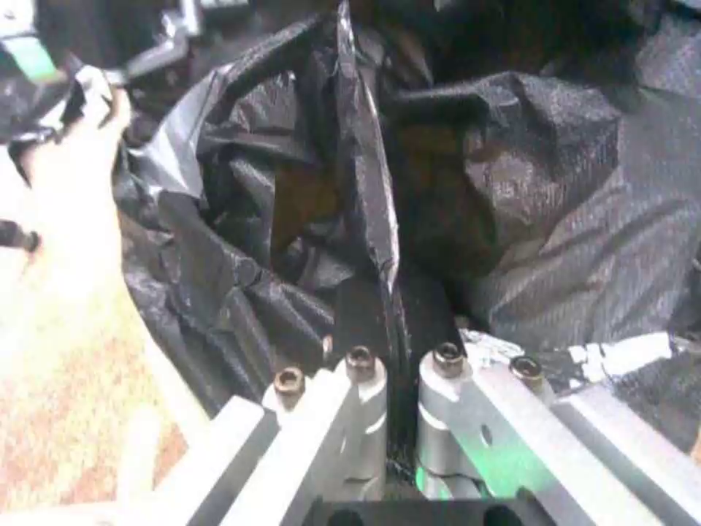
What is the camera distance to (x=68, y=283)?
0.69 meters

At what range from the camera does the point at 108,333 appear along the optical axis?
62.9 centimetres

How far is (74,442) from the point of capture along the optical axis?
0.57 metres

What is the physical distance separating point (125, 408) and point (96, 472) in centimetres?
7.7

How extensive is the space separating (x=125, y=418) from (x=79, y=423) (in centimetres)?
8.5

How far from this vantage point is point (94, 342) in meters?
0.63

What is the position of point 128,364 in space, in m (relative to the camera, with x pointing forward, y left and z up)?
(0.601, 0.382, -0.129)

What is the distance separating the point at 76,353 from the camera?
62.5 cm

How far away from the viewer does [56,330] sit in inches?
25.63

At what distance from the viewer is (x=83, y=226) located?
2.401 ft

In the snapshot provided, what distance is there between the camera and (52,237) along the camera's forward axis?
0.73 m

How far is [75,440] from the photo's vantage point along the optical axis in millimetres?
568

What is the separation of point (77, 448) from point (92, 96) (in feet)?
2.06

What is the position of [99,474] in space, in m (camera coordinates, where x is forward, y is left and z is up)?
(0.544, 0.391, -0.245)

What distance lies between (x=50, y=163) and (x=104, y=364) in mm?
449

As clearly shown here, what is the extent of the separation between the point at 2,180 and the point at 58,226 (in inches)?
7.59

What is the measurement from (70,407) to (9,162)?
52.2cm

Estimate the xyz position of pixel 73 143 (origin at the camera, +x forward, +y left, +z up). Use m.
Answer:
(0.819, 0.650, 0.210)
